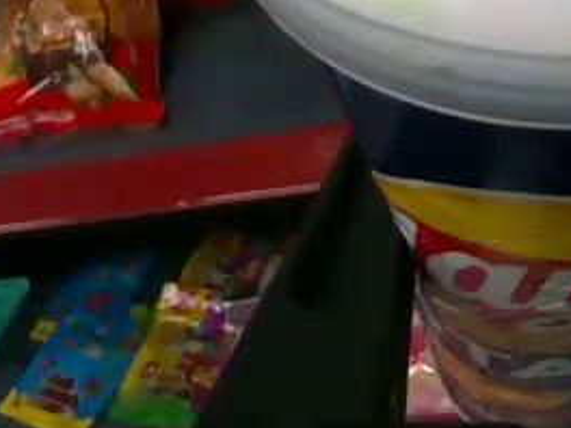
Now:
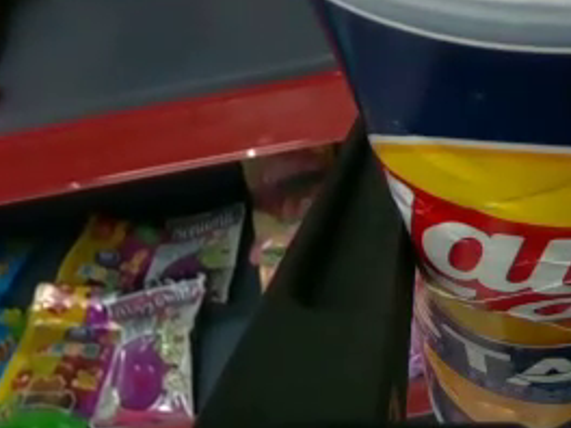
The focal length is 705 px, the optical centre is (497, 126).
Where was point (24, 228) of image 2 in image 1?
[155, 230]
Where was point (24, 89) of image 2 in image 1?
[188, 109]
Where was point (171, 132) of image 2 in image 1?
[314, 155]
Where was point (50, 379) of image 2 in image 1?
[173, 372]
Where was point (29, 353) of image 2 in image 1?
[155, 346]
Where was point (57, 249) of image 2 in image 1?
[182, 253]
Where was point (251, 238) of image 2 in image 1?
hidden
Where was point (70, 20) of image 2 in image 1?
[226, 49]
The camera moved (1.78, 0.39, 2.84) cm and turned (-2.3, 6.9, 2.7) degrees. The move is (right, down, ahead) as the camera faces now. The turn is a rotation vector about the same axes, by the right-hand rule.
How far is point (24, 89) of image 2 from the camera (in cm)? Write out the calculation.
Match in image 1: (188, 109)
Lens distortion: too large to triangulate
Estimated depth ~ 41.6 cm
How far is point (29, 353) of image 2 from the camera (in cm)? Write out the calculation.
Match in image 1: (155, 346)
Lens distortion: too large to triangulate
Estimated depth ~ 76.6 cm
